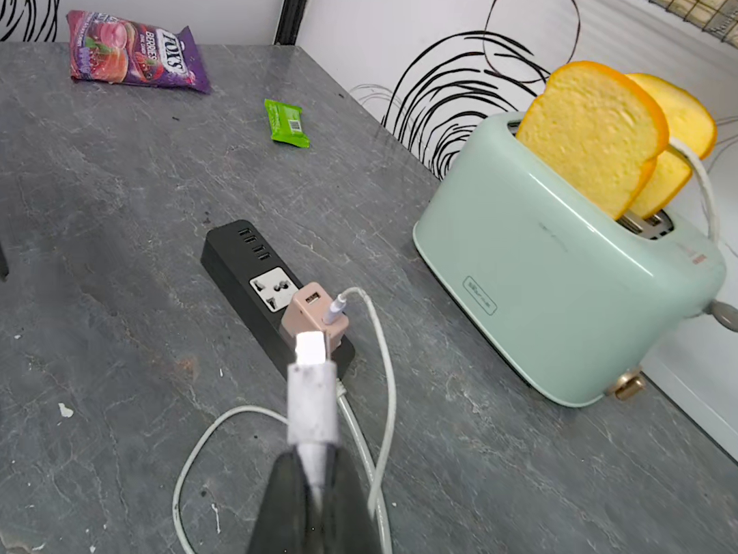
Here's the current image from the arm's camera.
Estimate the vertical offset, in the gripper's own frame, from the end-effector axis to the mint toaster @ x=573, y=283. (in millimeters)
Down by 125 millimeters
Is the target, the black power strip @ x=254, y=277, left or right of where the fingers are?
Left
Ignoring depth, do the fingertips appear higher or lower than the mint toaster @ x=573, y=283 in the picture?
Lower
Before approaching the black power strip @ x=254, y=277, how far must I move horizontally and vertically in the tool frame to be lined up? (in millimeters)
Left by 52 millimeters / down by 130 millimeters
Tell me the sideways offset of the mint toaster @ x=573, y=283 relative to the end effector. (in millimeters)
Right by 208 millimeters
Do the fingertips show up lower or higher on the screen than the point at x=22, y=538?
Higher
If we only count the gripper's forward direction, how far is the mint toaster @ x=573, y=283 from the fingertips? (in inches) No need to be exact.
Around 10 inches
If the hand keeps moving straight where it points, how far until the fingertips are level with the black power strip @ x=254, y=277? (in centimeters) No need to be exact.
Around 26 centimeters
